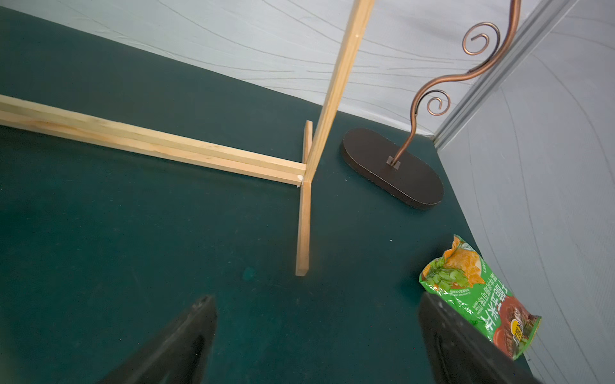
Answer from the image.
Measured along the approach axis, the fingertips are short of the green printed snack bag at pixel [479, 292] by 13.9 cm.
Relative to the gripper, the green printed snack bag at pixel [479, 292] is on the right.
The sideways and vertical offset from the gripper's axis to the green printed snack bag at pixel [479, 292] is 22.1 cm to the right and 15.9 cm down.
